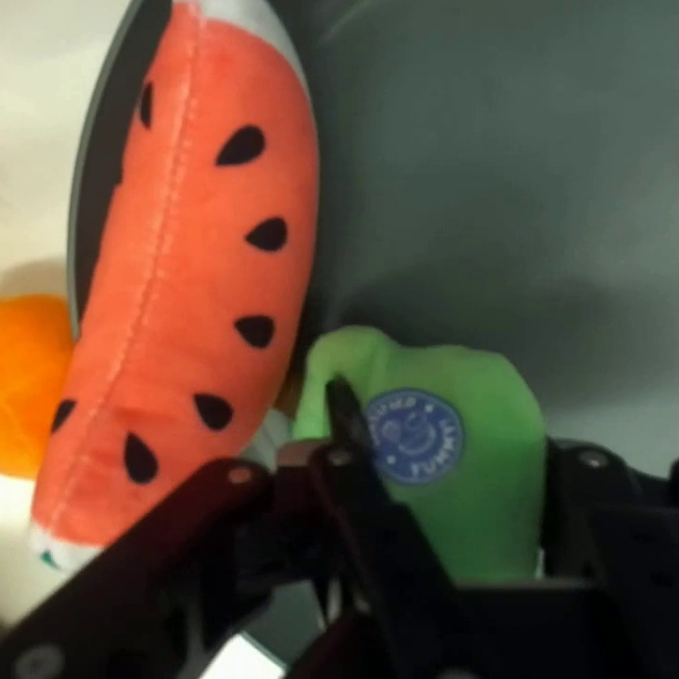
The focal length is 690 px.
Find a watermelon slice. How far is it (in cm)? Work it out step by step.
Location: (203, 254)
Endpoints: (95, 267), (298, 320)
Size in the image = sqrt((298 - 95)^2 + (320 - 267)^2) = 210 px
Real size: about 5.0 cm
Distance = focal length * real size / size in the image = 690 * 5.0 / 210 = 16.4 cm
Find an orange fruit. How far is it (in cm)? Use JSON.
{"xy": [5, 388], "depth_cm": 19.1}
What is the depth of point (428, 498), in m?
0.13
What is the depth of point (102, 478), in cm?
15.5
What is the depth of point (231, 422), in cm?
16.0
